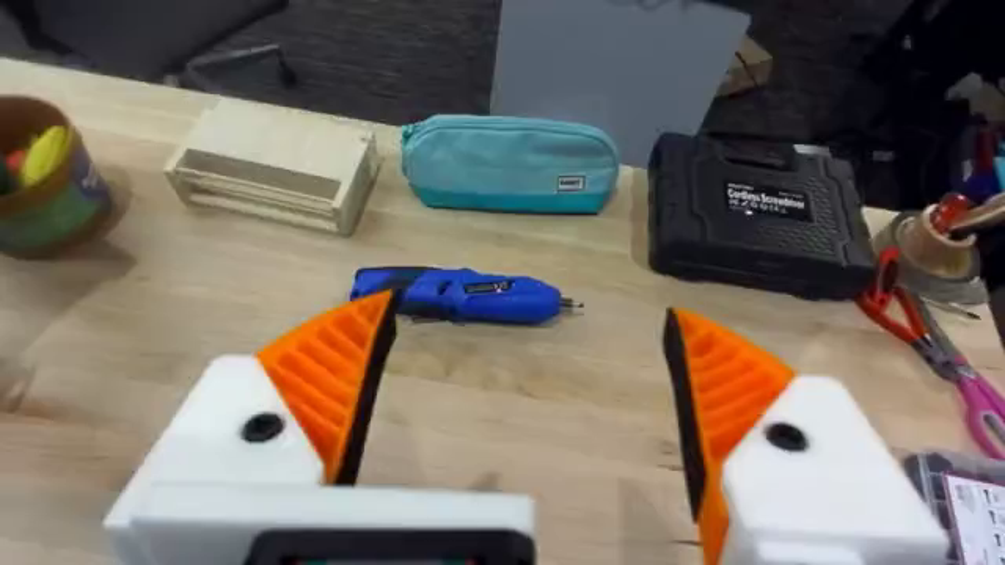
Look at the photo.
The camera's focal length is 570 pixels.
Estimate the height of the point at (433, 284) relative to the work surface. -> 4 centimetres
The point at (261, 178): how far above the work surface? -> 4 centimetres
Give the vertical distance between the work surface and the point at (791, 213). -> 6 centimetres
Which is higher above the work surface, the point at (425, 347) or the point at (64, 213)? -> the point at (64, 213)
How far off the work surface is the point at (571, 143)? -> 8 centimetres
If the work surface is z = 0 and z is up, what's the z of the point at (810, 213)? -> 6 centimetres
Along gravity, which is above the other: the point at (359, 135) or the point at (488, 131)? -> the point at (488, 131)
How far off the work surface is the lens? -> 52 centimetres
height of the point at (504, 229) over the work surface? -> 0 centimetres
